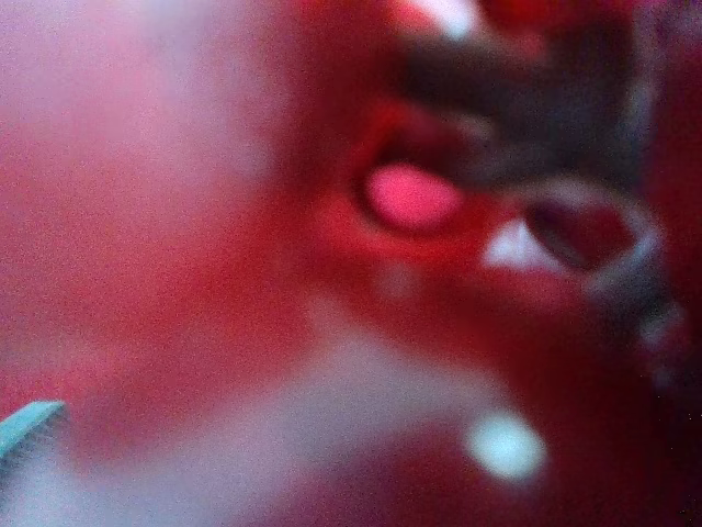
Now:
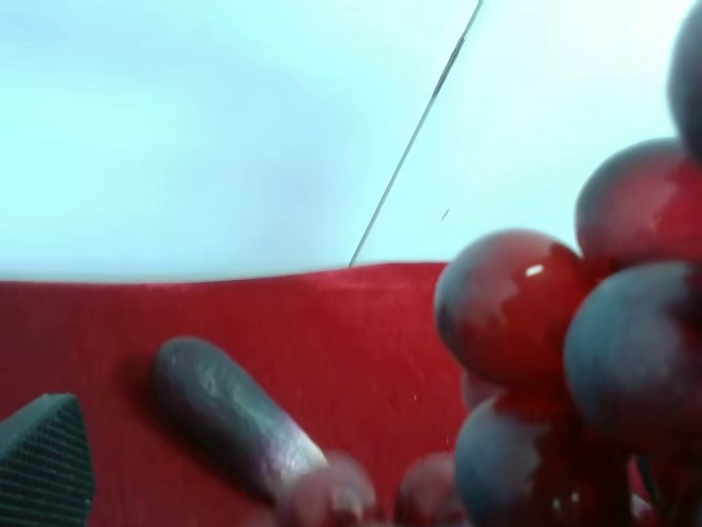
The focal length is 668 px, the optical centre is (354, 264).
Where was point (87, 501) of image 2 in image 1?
on the gripper
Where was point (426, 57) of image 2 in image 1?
out of view
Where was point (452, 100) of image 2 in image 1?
out of view
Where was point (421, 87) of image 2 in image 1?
out of view
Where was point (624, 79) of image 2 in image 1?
out of view
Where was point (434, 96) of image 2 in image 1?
out of view
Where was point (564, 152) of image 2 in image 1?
out of view
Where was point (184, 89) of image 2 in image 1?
out of view
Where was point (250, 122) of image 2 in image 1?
out of view
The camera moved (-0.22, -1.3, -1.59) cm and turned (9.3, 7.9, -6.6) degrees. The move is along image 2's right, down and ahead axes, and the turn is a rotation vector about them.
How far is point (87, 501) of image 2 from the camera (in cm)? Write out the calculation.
Match in image 1: it moves with the camera, so can't triangulate
Depth by eye ≈ 11.5 cm
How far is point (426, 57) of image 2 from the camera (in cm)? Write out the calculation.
Match in image 1: out of view, so can't triangulate
Depth by eye ≈ 47.1 cm
